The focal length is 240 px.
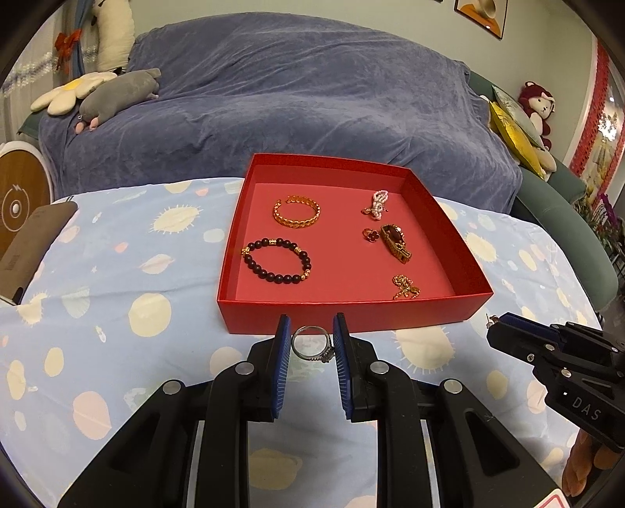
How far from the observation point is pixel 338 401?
0.16 m

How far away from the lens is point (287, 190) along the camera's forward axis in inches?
13.19

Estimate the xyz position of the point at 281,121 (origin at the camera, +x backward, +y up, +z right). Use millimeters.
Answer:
(-654, 436, -100)

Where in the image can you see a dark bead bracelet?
(277, 260)

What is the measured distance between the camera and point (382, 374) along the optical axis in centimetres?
7.4

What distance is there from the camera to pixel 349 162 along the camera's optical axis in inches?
13.00

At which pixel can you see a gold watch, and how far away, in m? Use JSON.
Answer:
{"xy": [396, 242], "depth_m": 0.281}

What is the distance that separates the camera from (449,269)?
256 millimetres

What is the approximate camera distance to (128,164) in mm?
610

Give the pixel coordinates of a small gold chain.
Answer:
[406,285]

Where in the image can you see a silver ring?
(311, 347)

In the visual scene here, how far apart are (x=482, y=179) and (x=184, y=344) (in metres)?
1.12

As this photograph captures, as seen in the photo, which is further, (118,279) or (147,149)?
(147,149)

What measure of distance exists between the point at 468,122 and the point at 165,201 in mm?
1383

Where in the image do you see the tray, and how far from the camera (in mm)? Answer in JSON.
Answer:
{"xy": [377, 316], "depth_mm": 182}

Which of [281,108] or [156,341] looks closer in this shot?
[156,341]

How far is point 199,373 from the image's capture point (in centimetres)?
15.7

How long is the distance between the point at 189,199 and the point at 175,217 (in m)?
0.04

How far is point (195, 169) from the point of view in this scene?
0.69 metres

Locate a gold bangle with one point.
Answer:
(297, 211)

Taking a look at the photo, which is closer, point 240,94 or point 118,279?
point 118,279

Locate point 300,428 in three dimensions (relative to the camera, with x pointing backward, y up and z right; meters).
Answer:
(-0.142, -0.117, -0.009)
